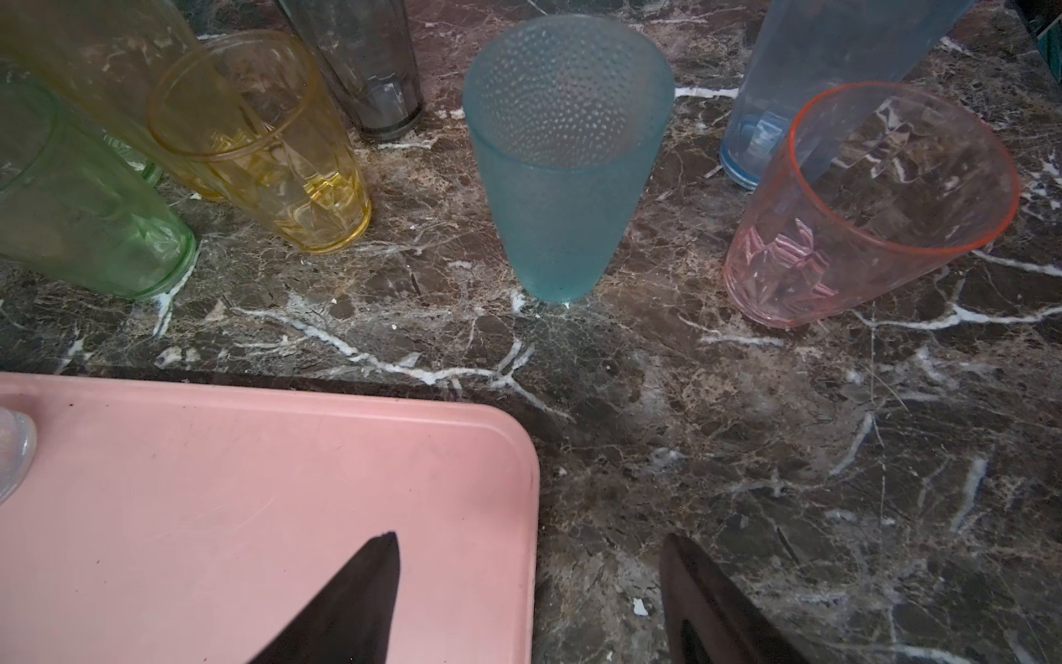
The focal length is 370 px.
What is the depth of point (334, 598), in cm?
7.1
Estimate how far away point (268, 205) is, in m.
0.204
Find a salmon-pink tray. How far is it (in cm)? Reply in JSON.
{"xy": [197, 501], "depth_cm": 20.5}
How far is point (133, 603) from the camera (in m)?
0.190
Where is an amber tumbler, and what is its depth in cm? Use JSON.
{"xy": [241, 112], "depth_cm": 22.1}
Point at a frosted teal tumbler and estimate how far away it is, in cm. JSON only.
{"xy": [569, 86], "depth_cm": 16.1}
